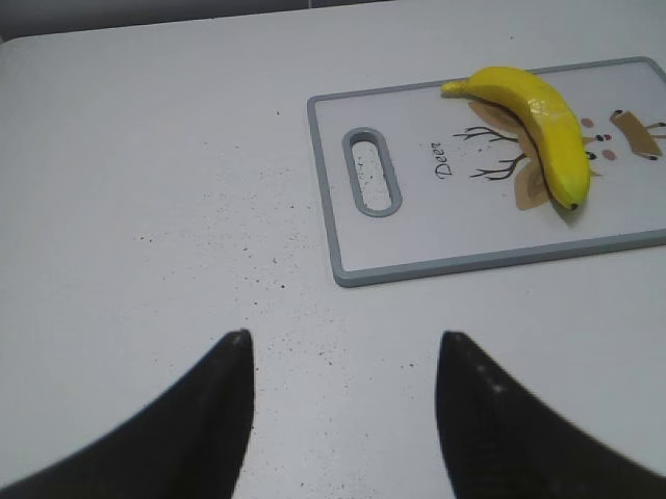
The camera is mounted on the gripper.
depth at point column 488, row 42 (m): 0.554
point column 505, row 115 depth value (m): 0.476
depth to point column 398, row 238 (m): 0.397
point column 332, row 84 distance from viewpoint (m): 0.524
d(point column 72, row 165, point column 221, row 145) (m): 0.135
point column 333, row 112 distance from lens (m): 0.492
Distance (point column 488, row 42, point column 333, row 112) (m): 0.200
